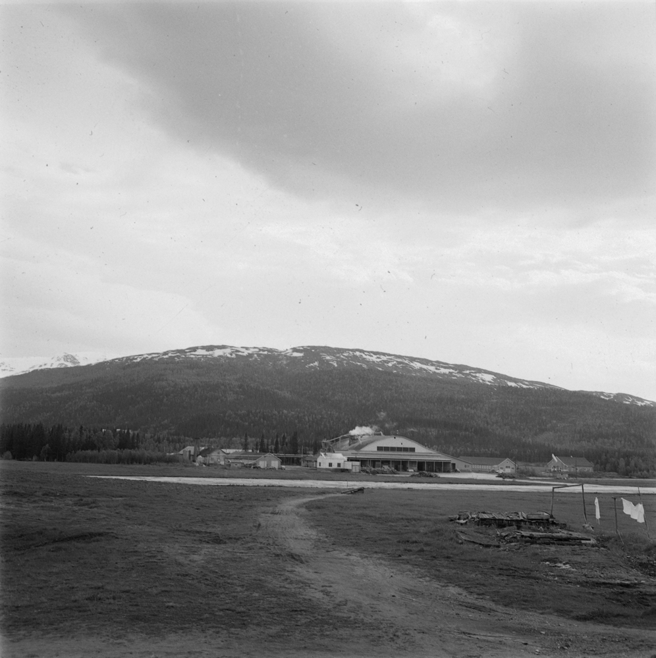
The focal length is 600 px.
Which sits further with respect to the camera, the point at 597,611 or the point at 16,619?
the point at 597,611

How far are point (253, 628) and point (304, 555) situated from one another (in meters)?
8.24

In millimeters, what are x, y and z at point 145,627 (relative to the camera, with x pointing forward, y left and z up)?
(11695, 3554, -5829)

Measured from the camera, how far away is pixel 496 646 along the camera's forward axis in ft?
38.7

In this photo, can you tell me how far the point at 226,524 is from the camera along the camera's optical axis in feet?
86.2

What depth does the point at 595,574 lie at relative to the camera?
19.1 metres

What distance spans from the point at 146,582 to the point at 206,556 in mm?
3894

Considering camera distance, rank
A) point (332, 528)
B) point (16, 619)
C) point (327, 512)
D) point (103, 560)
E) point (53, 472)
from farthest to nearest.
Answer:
point (53, 472) → point (327, 512) → point (332, 528) → point (103, 560) → point (16, 619)

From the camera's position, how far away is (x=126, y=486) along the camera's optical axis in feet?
132

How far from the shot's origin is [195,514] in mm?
28578

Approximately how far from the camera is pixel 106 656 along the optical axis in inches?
396

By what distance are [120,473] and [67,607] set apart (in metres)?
51.2

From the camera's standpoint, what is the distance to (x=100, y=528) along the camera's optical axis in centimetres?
2117

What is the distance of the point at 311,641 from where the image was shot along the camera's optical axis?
450 inches

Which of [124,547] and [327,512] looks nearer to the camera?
[124,547]

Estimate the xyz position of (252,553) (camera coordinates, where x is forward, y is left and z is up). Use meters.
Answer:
(19.73, 2.48, -7.41)

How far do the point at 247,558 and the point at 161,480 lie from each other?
125ft

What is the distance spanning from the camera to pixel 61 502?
89.4 ft

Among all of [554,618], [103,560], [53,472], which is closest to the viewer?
[554,618]

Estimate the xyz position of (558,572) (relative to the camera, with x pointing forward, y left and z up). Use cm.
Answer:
(1944, -749, -789)

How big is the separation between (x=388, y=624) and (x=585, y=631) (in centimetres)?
443

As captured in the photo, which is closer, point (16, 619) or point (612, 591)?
point (16, 619)

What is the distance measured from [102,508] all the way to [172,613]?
15861 millimetres
